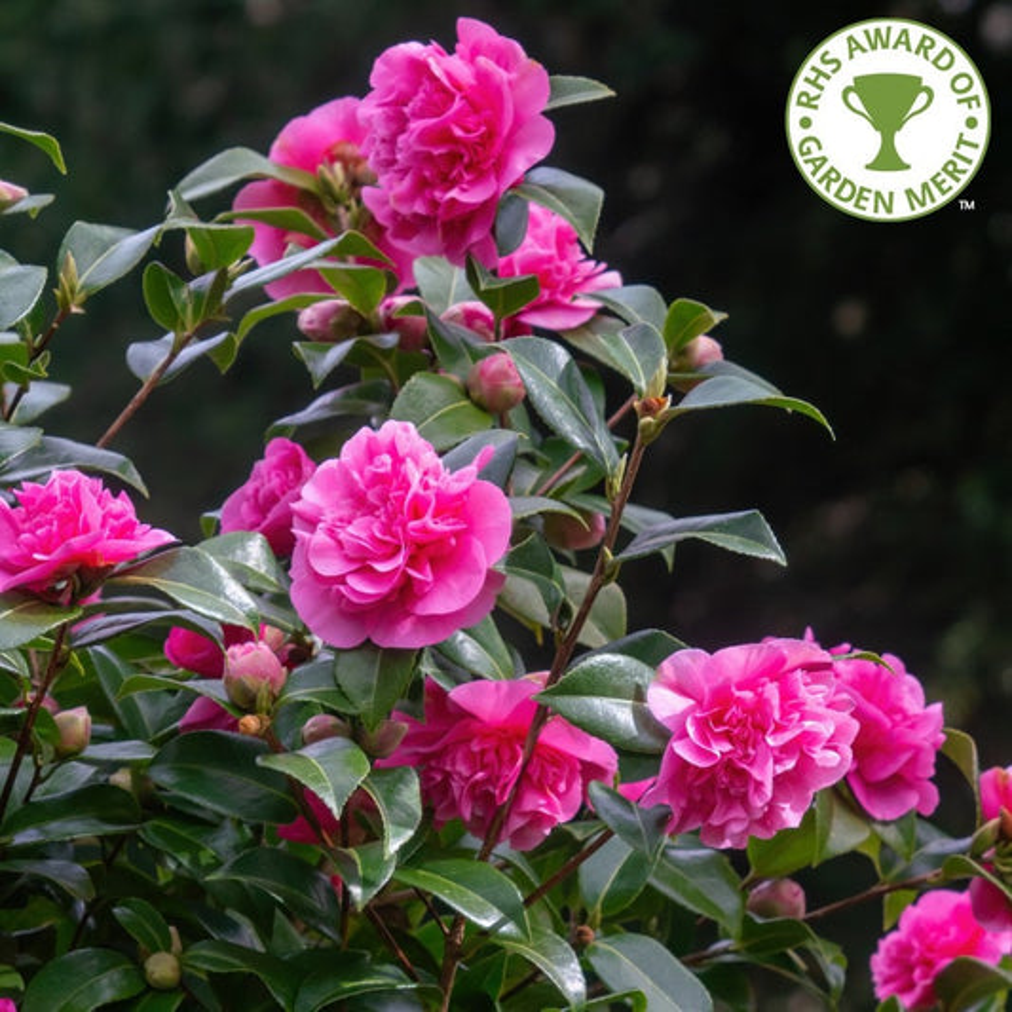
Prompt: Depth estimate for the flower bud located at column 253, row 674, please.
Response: 104.7 cm

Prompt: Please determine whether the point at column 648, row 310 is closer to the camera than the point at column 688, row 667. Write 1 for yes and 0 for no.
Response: 0

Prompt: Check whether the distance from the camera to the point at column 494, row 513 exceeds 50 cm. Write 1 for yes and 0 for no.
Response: 1

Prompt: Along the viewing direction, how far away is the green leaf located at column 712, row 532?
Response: 107.5 cm

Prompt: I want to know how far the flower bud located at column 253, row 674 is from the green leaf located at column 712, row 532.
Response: 19.1 cm

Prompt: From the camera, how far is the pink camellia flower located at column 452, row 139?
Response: 117.1 cm

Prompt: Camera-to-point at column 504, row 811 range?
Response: 108.2 cm

